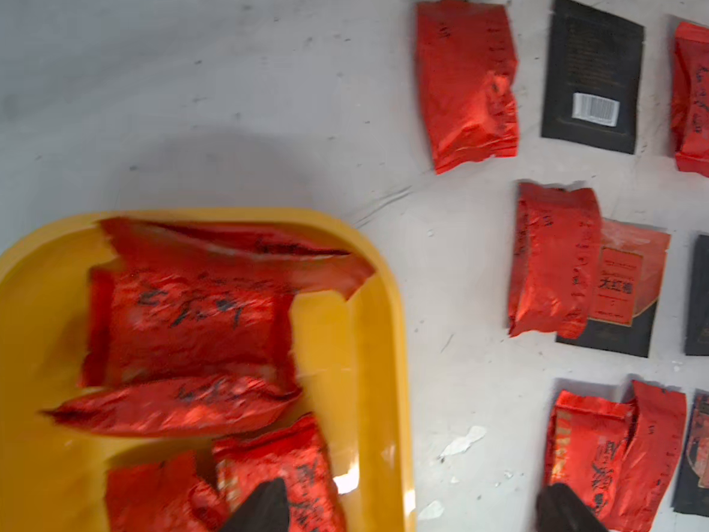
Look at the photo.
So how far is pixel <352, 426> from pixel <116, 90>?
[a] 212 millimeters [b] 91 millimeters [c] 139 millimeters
[a] 212 millimeters
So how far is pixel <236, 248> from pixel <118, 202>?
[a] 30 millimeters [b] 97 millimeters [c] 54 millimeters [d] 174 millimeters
[b] 97 millimeters
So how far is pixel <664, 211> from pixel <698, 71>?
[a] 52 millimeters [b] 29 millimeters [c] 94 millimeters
[c] 94 millimeters
